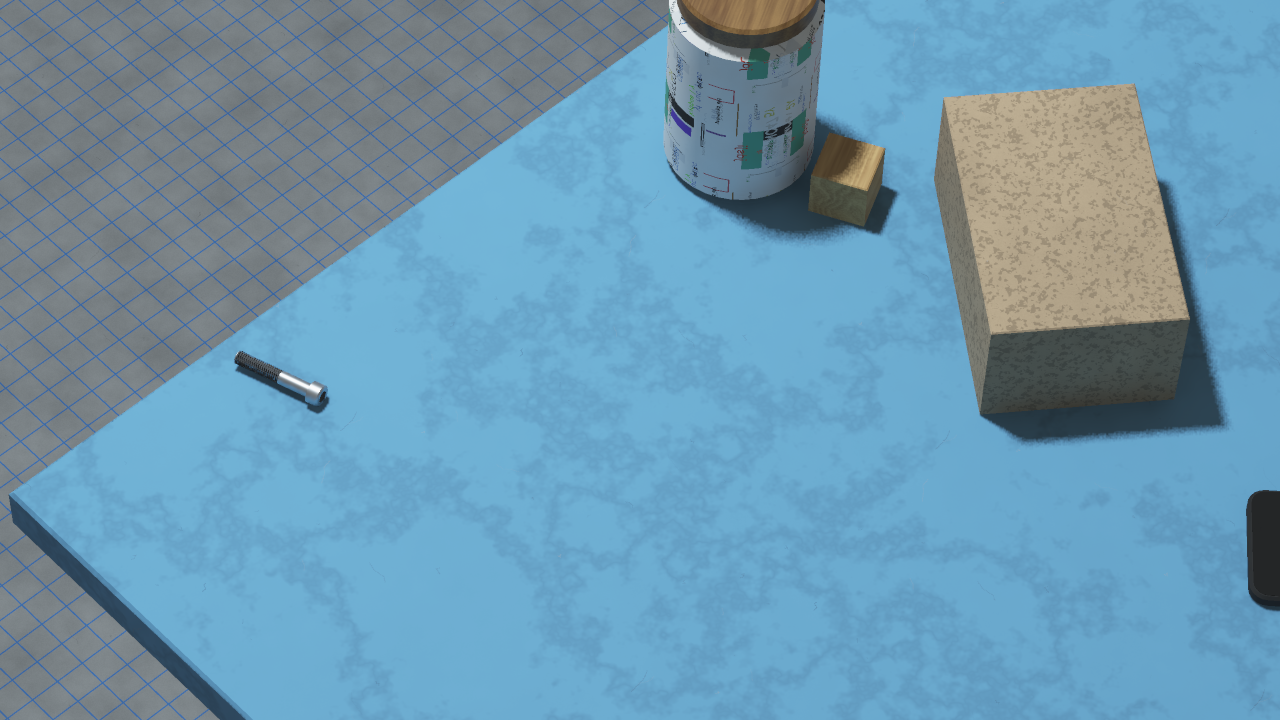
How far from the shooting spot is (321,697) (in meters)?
2.280

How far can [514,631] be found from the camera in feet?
7.569

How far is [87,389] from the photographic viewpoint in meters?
3.529

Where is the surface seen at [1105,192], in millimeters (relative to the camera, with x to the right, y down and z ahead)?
(249, -90, 2397)

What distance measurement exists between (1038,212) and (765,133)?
0.157 meters

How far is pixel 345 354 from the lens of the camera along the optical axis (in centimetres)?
241.1

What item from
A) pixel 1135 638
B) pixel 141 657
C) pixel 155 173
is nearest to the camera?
pixel 1135 638

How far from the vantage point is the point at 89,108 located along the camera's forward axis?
3.702 meters

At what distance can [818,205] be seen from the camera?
247.0 centimetres

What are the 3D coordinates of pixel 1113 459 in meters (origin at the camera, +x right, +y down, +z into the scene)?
(0.252, 0.053, 2.381)

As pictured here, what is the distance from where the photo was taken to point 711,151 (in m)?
2.446

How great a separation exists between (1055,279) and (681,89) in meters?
0.232

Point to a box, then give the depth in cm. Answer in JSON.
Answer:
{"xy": [1059, 249], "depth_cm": 237.3}

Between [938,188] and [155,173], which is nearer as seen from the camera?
[938,188]

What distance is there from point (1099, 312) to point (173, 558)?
1.643 feet

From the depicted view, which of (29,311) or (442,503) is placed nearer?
(442,503)

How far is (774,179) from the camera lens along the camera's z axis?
8.093ft

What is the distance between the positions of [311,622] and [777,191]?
376mm
